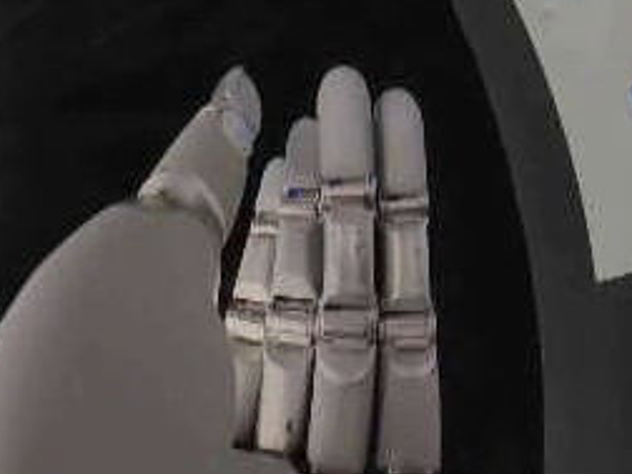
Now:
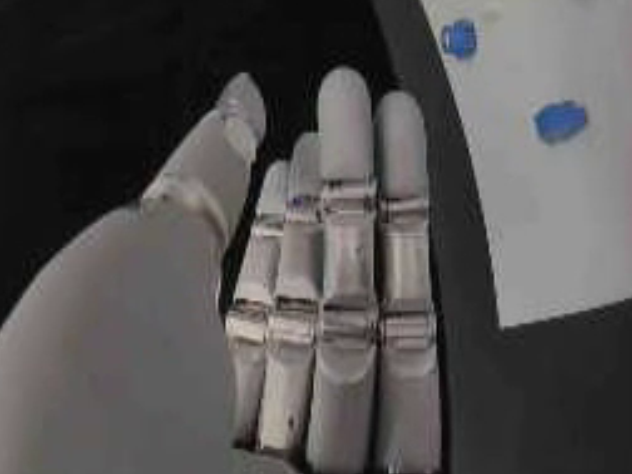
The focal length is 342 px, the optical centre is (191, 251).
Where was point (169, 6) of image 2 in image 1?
out of view
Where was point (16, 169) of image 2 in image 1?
[64, 172]
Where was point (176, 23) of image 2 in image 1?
[218, 7]
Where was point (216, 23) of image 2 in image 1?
[259, 2]
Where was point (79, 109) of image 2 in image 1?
[124, 104]
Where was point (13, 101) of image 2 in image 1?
[53, 104]
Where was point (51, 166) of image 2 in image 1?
[101, 165]
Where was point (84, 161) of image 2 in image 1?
[136, 156]
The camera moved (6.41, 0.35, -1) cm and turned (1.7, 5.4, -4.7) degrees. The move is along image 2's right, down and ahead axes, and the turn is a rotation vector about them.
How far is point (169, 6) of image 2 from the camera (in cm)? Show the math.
Same point in image 1: out of view, so can't triangulate
Estimated depth ~ 76.4 cm
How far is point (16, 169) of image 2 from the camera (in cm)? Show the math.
Same point in image 1: (64, 172)
Lens distortion: too large to triangulate
Estimated depth ~ 78.8 cm
